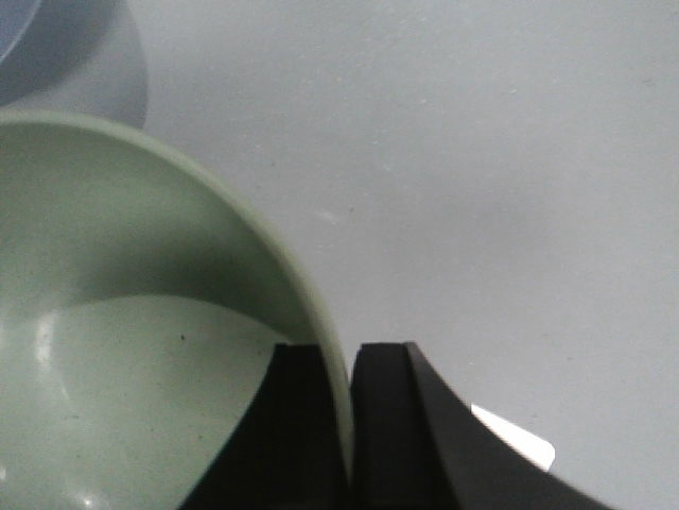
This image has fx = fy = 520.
Now determine: point [15, 51] or point [455, 357], which is farther from the camera? Tell me briefly.
Answer: Point [15, 51], I'd say.
If I'm looking through this camera, how far away is point [561, 405]? In inches, please. Tell me briefly.
Answer: Maybe 8.2 inches.
For point [174, 80] and point [108, 455], which is farther from the camera? Tell me briefly.
Answer: That's point [174, 80].
Let me know the depth of point [350, 142]. In inches, please. Tell me briefly.
Answer: It's 8.8 inches away.
Check: point [84, 105] nearer than 4.1 inches to camera? (Y/N)
Answer: N
So how far is point [350, 142] from point [15, 51]? In inches, please. Tell me briefly.
Answer: ~6.5 inches
What is the Euclidean distance between point [174, 80] and point [84, 105]? In inches, please. Tell me briefly.
Answer: Around 1.7 inches, point to point.
